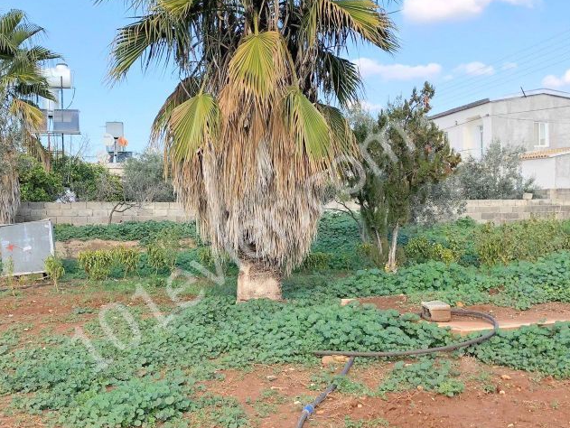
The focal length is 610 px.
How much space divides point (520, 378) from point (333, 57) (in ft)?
15.2

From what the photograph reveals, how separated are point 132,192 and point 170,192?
1253 millimetres

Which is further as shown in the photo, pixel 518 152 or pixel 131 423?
pixel 518 152

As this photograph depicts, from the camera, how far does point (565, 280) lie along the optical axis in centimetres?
827

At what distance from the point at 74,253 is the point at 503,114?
24123 millimetres

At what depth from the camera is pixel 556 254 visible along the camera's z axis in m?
10.1

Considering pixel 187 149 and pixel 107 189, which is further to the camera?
pixel 107 189

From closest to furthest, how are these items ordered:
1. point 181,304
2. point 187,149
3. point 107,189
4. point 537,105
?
point 187,149 < point 181,304 < point 107,189 < point 537,105

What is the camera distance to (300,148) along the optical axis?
6822 millimetres

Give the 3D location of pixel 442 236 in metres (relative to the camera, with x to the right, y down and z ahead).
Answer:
(3.42, 0.50, 13.56)

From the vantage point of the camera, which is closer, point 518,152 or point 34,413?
point 34,413

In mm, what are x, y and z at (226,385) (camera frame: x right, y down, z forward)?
(-508, 1480, 5147)

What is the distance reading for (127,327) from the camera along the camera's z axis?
23.3 feet

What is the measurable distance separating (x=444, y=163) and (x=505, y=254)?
192 centimetres

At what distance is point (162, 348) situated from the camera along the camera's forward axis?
601 cm

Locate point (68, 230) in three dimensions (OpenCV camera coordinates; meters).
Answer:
(-5.32, 0.41, 14.56)

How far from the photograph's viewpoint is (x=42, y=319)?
7.65 metres

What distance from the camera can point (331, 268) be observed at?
10.8 m

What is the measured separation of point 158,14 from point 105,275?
486cm

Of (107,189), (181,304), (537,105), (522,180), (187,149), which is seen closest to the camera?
(187,149)

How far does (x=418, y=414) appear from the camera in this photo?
4.50 meters

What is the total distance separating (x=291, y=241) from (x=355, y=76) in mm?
2437

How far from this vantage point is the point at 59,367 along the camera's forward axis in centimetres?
534
